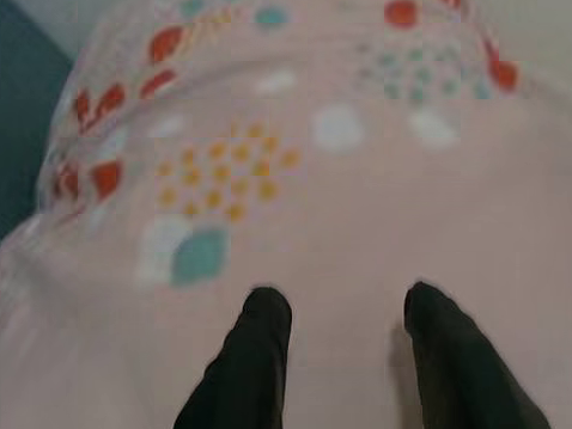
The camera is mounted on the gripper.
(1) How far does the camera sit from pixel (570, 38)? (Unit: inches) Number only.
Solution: 13.4
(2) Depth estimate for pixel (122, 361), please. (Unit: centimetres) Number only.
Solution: 15.7
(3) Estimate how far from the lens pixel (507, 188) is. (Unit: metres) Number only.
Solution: 0.169
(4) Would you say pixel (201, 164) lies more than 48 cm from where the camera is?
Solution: No.
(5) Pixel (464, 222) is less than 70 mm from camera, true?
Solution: No.
